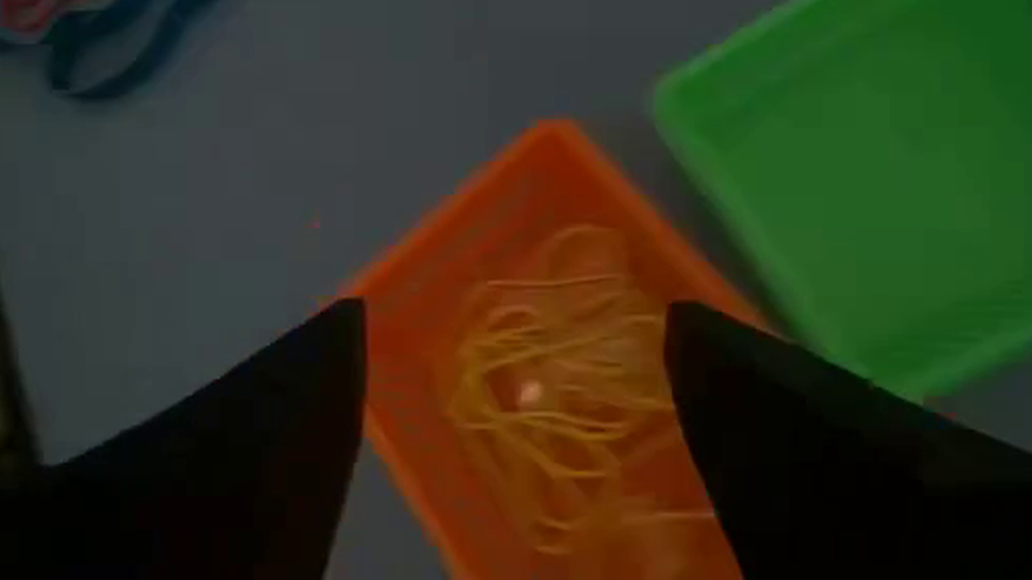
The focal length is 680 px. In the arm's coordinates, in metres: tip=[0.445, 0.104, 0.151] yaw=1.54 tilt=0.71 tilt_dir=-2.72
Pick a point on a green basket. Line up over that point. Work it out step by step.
Green basket: pixel (915, 183)
Going straight down, the gripper lands at: (637, 366)
Offset right in the picture ≈ 0.099 m
Offset up in the picture ≈ 0.062 m
Picture right, in the arm's axes = (cos(yaw), sin(yaw)) = (cos(1.54), sin(1.54)) = (0.031, 1.000)
Picture up, in the arm's axes = (-sin(yaw), cos(yaw)) = (-1.000, 0.031)
Move = offset right × picture right + offset up × picture up = 0.099 × (0.031, 1.000) + 0.062 × (-1.000, 0.031) = (-0.059, 0.101) m
New position = tip + move = (0.445, 0.104) + (-0.059, 0.101) = (0.386, 0.205) m
Length of the move = √((-0.059)² + 0.101²) = 0.117 m
Already lined up (within 0.02 m)? 0.117 ≥ 0.02, so no
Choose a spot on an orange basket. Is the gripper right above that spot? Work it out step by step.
Orange basket: pixel (415, 298)
Going straight down, the gripper lands at: (637, 366)
Offset right in the picture ≈ -0.079 m
Offset up in the picture ≈ 0.027 m
Picture right, in the arm's axes = (cos(yaw), sin(yaw)) = (cos(1.54), sin(1.54)) = (0.031, 1.000)
Picture up, in the arm's axes = (-sin(yaw), cos(yaw)) = (-1.000, 0.031)
Move = offset right × picture right + offset up × picture up = -0.079 × (0.031, 1.000) + 0.027 × (-1.000, 0.031) = (-0.029, -0.078) m
New position = tip + move = (0.445, 0.104) + (-0.029, -0.078) = (0.416, 0.026) m
Length of the move = √((-0.029)² + (-0.078)²) = 0.083 m
Lined up (within 0.02 m)? 0.083 ≥ 0.02, so no
